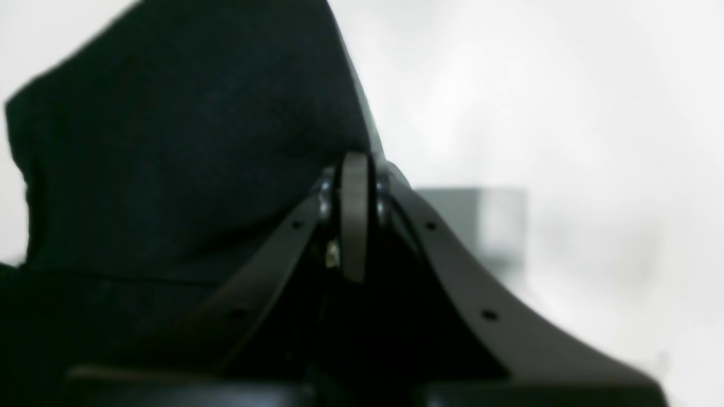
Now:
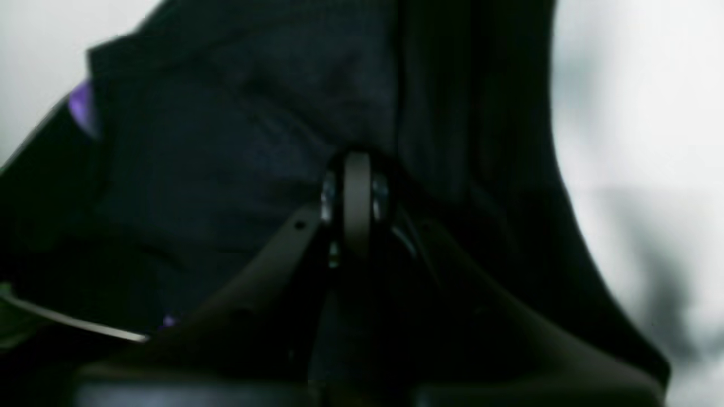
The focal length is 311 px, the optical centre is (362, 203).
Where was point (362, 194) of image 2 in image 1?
moved
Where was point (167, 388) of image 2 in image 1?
on the gripper
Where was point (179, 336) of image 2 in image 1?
on the gripper
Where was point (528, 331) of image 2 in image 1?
on the gripper
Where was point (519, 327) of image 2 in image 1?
on the gripper
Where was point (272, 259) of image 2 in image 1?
on the gripper
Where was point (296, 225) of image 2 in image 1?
on the gripper
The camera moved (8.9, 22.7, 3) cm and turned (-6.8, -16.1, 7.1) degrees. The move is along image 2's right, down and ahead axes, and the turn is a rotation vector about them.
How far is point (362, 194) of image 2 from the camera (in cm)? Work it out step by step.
In image 1: it moved, so can't triangulate
Depth ≈ 9.6 cm
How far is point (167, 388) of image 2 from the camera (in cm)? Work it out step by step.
In image 1: it moves with the camera, so can't triangulate
Depth ≈ 3.8 cm
